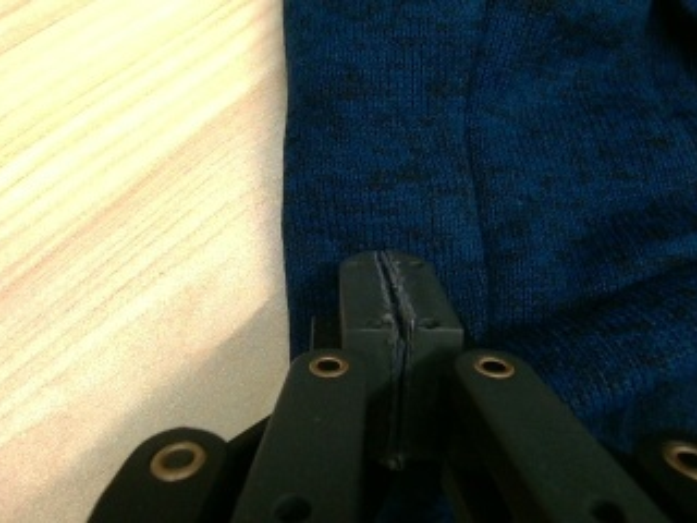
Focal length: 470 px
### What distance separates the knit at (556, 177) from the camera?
Roughly 4.6 inches from the viewpoint.

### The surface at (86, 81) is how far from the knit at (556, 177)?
roughly 5.0 inches

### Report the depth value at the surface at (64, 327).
About 4.2 inches from the camera.

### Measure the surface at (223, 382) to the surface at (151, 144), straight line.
About 2.6 inches.

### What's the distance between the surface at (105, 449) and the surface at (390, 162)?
approx 3.5 inches

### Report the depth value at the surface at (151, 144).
It's about 4.8 inches away.

